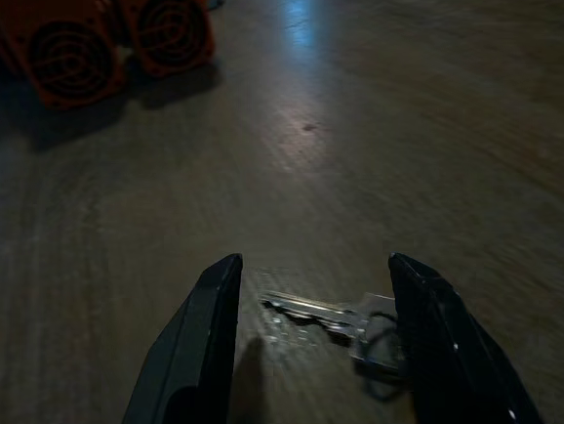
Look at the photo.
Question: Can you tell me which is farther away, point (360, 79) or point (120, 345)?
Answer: point (360, 79)

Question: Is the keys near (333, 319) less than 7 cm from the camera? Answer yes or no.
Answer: no

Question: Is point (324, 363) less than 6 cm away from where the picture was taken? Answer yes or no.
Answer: no

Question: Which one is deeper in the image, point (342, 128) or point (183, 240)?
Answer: point (342, 128)

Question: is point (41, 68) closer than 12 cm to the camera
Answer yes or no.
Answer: no

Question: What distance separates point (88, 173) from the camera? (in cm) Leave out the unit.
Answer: 22.0

